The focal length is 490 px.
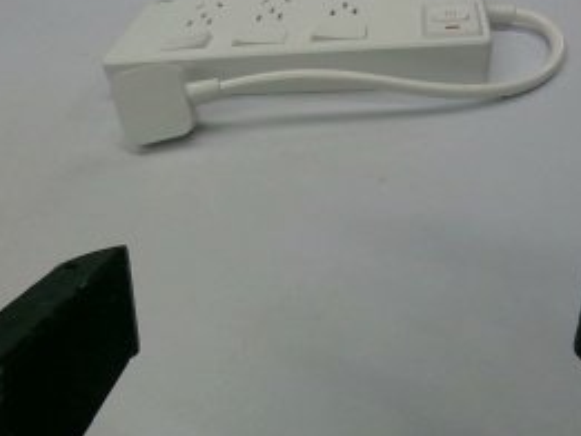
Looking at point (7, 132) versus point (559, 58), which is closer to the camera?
point (559, 58)

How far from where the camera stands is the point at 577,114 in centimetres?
22.1

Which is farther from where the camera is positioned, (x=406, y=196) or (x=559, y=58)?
(x=559, y=58)

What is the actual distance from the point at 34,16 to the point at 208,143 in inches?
10.85

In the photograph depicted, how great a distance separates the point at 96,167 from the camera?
0.253 metres

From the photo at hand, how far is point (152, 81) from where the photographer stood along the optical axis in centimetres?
23.9

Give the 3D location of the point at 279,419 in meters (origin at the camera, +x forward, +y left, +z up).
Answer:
(0.145, 0.003, -0.061)

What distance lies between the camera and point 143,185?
23.6 cm

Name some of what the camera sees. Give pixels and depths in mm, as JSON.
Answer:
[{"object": "strip", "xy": [308, 32], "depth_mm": 266}]

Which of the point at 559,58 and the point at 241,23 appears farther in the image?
the point at 241,23

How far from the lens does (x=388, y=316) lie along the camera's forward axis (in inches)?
6.45

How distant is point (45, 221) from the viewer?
22.9 centimetres

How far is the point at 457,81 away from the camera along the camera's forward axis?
0.811ft

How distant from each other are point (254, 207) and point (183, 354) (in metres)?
0.072

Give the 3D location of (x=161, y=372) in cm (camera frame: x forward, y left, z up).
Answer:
(16.4, 4.3, -5.2)

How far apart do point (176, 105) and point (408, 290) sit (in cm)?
14.7

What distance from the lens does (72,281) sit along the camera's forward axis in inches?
3.09

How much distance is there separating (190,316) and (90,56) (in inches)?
9.78
